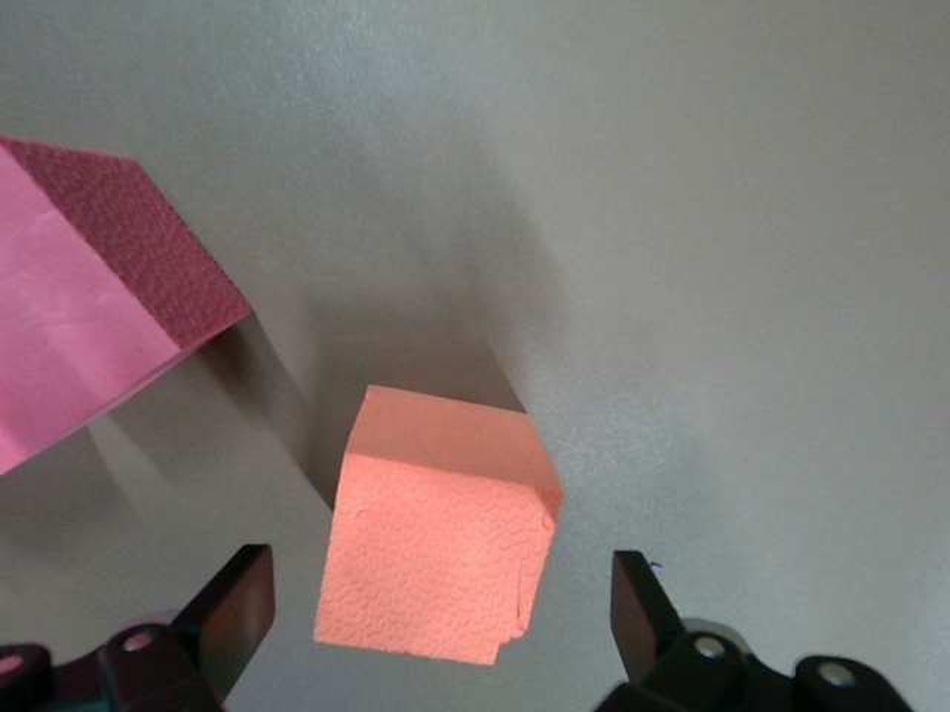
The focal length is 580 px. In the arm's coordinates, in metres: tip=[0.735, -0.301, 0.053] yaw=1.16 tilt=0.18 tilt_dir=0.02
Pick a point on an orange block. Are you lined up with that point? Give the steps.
Orange block: pixel (440, 540)
Where the gripper would land: (443, 579)
Gap right in the picture ≈ -0.001 m
Gap up in the picture ≈ 0.017 m
Picture right, in the arm's axes = (cos(yaw), sin(yaw)) = (cos(1.16), sin(1.16)) = (0.399, 0.917)
Picture up, in the arm's axes = (-sin(yaw), cos(yaw)) = (-0.917, 0.399)
Move = gap right × picture right + gap up × picture up = -0.001 × (0.399, 0.917) + 0.017 × (-0.917, 0.399) = (-0.016, 0.006) m
New position = tip + move = (0.735, -0.301) + (-0.016, 0.006) = (0.719, -0.295) m
Distance to move = √((-0.016)² + 0.006²) = 0.017 m
Lined up (within 0.02 m)? 0.017 < 0.02, so yes
